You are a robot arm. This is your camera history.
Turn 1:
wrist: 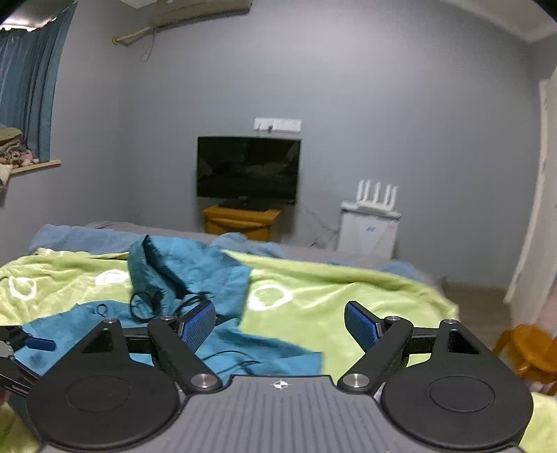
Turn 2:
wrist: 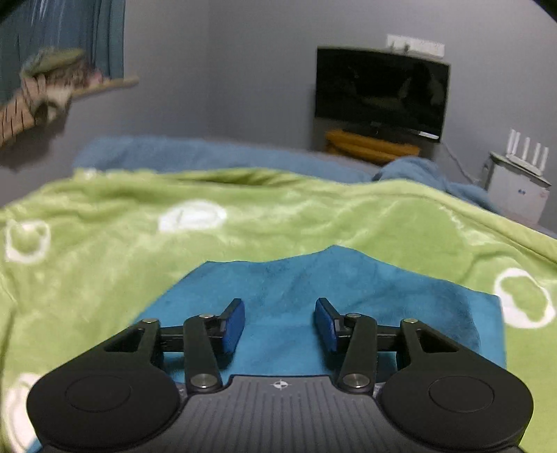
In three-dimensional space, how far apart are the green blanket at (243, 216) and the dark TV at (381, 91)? 1.32 metres
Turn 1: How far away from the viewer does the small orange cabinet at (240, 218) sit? 1.73 metres
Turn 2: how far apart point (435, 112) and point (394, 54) 0.39 metres
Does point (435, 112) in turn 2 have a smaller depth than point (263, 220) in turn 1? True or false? true
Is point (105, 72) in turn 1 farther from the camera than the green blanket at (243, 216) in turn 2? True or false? true
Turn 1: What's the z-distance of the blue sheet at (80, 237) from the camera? 0.78 metres
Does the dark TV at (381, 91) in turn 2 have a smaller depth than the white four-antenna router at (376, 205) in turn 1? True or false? true
